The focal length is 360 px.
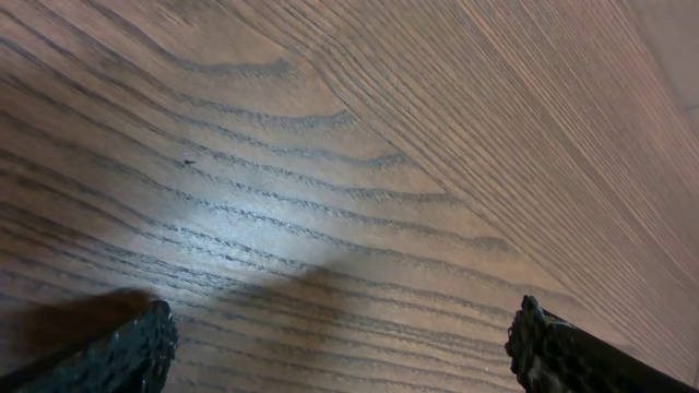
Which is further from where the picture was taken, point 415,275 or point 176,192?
point 415,275

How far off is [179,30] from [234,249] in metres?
0.071

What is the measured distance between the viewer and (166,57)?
107 mm

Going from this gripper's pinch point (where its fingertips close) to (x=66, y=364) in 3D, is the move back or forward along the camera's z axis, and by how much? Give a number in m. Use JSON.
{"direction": "back", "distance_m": 0.034}

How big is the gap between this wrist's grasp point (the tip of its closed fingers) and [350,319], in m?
0.043

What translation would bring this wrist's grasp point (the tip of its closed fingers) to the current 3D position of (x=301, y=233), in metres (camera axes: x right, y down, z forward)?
(-0.016, -0.021, 0.032)

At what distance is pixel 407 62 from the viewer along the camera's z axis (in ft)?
0.519

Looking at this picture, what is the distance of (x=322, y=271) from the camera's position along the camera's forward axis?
131 millimetres

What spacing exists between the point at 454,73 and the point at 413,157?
52mm

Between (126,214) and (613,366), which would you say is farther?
(126,214)

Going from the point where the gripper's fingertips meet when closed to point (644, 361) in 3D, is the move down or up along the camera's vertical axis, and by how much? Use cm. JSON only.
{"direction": "down", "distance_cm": 9.6}

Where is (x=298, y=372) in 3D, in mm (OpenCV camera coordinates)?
(-18, 61, 124)

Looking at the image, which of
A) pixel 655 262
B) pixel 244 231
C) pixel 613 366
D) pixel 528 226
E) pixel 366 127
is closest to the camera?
pixel 613 366

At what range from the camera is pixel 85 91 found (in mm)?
96

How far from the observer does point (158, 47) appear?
0.347 feet

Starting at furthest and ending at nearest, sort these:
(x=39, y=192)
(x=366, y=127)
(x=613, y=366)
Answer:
(x=366, y=127) → (x=39, y=192) → (x=613, y=366)

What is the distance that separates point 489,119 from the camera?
0.187 metres

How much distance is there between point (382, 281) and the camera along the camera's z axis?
0.145 meters

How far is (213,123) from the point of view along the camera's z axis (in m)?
0.113

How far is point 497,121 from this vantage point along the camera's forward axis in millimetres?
191

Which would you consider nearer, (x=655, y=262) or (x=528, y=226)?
(x=528, y=226)

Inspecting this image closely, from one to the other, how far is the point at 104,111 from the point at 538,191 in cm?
21.2

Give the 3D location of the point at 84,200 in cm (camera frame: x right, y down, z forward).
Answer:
(-7.1, 0.1, 9.4)

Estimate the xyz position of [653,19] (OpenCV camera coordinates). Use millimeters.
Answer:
(253, -150, 294)

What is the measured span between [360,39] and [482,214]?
0.102 metres

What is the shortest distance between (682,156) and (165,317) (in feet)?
1.498

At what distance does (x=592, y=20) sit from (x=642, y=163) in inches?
5.00
